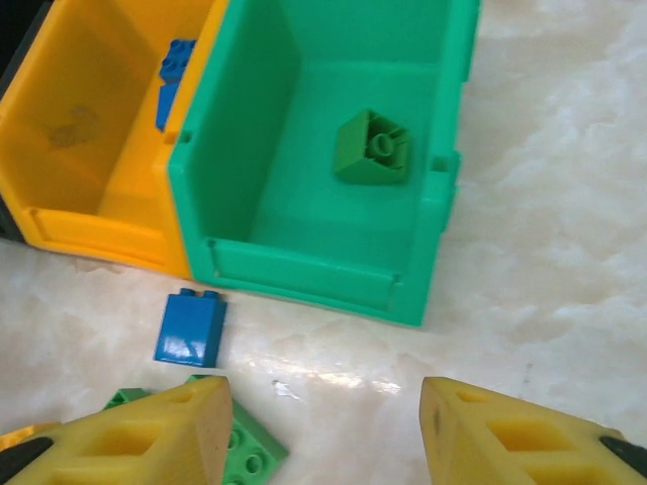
If you stretched a string from pixel (526, 77) straight to the green bin located at (304, 269), how long would it be?
18.1 cm.

is the green bin located at (304, 269) behind pixel (562, 74) depth-wise
(yes/no)
No.

Estimate the camera's range to pixel (133, 327).
24.8 cm.

How far is pixel (636, 215) from pixel (562, 74)?
9.5 cm.

Range to pixel (202, 122)?
18.1 cm.

Work out how far pixel (202, 122) is from pixel (583, 16).
24.0 cm.

